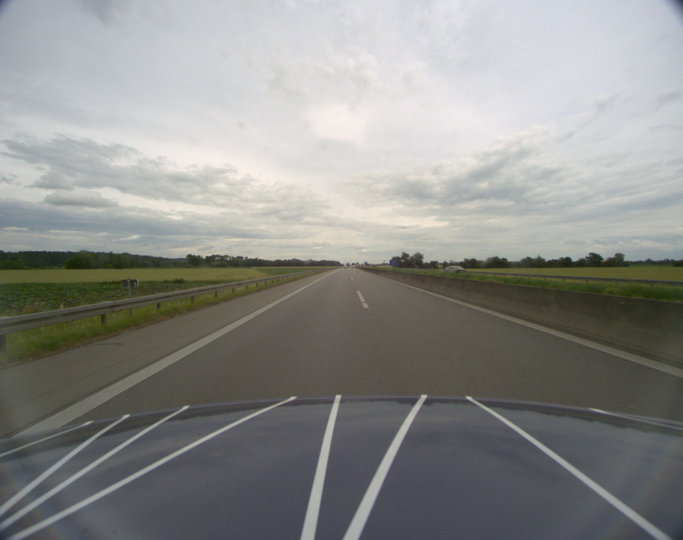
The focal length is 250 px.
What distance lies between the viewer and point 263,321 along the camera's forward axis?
310 inches

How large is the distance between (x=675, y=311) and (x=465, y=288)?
6002mm

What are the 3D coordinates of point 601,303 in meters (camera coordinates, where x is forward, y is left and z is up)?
(5.21, -5.27, -0.67)

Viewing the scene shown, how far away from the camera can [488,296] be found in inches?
342

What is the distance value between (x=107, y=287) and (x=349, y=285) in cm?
4368

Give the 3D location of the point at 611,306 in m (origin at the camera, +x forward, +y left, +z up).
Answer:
(4.82, -5.06, -0.69)

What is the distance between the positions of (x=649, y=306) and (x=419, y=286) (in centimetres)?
1160

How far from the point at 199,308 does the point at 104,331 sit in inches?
145

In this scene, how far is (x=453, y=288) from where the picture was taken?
37.6ft

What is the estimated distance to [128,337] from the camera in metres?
6.42

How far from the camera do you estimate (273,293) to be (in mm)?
15947

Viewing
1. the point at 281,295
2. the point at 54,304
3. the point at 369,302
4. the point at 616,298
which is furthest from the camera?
the point at 54,304

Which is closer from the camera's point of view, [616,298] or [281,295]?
[616,298]

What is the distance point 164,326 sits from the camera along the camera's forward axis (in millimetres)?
7503

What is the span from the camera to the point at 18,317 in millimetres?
16539

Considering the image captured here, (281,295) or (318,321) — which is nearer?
(318,321)

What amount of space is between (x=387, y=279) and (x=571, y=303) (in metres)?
21.1

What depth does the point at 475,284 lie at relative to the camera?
31.6 feet

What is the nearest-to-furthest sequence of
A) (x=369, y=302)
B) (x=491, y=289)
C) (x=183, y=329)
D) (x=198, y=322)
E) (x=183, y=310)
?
(x=183, y=329)
(x=198, y=322)
(x=491, y=289)
(x=183, y=310)
(x=369, y=302)

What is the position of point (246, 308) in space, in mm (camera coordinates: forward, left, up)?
(10443, 3918, -1573)

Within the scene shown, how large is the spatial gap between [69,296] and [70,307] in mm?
14332

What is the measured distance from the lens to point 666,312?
14.5 ft

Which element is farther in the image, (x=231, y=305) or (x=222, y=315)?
(x=231, y=305)
